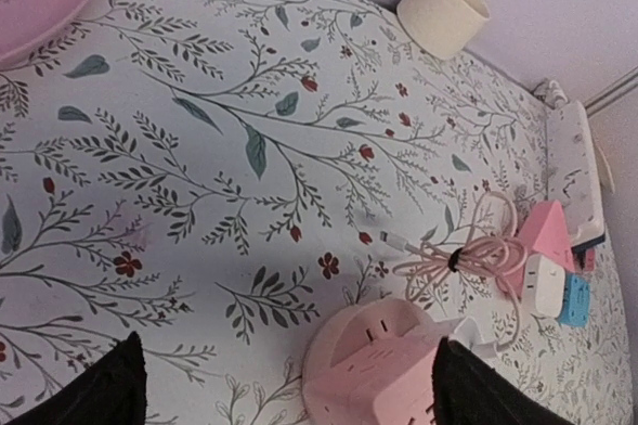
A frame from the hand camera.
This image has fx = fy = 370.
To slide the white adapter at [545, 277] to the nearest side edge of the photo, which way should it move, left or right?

Right

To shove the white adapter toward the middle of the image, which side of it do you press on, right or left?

Right

